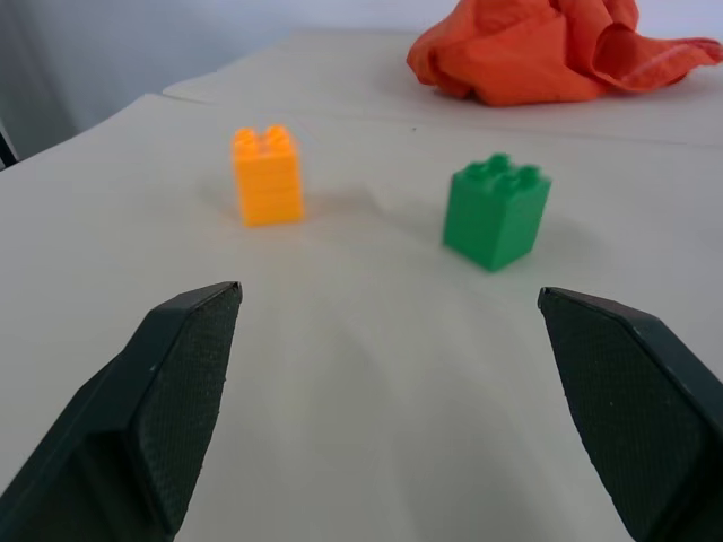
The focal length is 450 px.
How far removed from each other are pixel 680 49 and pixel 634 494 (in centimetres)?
49.1

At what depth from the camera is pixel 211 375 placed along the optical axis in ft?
0.271

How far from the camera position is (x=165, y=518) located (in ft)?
0.212

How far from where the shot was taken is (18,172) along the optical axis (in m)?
0.281

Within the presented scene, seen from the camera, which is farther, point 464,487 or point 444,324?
point 444,324

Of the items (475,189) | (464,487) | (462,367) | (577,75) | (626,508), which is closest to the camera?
(626,508)

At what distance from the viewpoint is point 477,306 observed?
0.583ft

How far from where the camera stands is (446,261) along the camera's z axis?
202 millimetres

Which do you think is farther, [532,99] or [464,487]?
[532,99]

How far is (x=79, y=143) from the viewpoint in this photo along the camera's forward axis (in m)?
0.319

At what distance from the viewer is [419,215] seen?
0.770ft

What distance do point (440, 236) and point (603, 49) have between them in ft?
1.042

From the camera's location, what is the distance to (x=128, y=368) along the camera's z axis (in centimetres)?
6.4

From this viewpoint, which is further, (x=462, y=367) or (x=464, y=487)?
(x=462, y=367)

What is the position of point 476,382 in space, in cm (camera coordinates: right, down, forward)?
(3.7, 3.6, 14.5)

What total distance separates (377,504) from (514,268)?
0.401 ft

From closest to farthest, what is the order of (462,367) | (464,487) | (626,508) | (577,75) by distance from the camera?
(626,508) < (464,487) < (462,367) < (577,75)

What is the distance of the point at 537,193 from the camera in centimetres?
19.1

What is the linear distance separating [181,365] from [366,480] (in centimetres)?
7.1

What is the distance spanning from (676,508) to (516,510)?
0.056 m

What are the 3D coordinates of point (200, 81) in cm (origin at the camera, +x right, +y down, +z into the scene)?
(-16.3, -19.4, 44.8)

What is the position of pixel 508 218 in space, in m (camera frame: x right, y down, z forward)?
(0.062, -0.023, 0.187)

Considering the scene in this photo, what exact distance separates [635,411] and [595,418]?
0.010 meters
